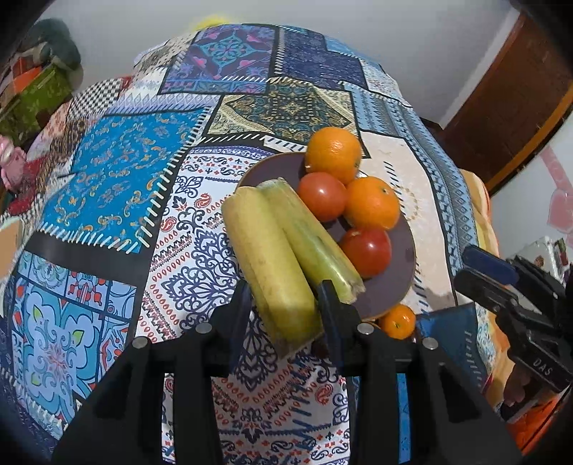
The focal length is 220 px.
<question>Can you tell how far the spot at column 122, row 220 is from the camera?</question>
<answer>16.7 cm</answer>
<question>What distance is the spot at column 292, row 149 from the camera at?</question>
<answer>25.9 cm</answer>
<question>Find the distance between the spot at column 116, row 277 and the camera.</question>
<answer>14.2 cm</answer>
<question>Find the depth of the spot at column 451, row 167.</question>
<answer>28.8 cm</answer>
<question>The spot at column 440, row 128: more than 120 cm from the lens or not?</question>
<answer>yep</answer>
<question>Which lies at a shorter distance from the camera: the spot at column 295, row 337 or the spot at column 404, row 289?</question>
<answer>the spot at column 295, row 337</answer>
